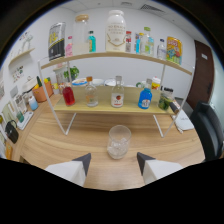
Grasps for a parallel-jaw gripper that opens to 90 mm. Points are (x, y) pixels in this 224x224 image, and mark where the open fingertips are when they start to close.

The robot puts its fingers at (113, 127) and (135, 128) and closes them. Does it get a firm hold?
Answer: No

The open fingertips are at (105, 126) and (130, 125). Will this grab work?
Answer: No

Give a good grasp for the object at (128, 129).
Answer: [[105, 137], [133, 140]]

